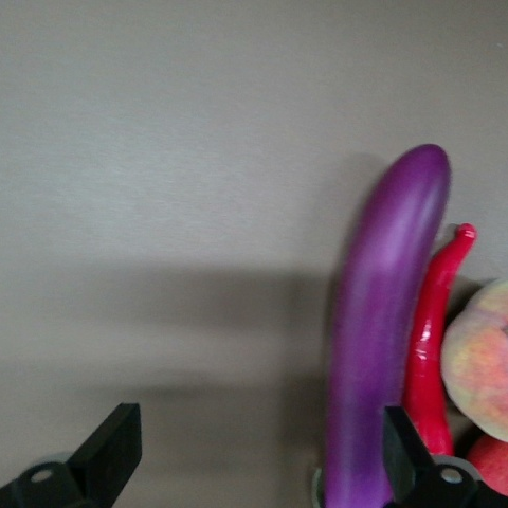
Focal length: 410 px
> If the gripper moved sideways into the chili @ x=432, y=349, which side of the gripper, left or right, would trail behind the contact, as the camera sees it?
Left
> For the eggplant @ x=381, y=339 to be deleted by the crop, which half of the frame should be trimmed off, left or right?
Right
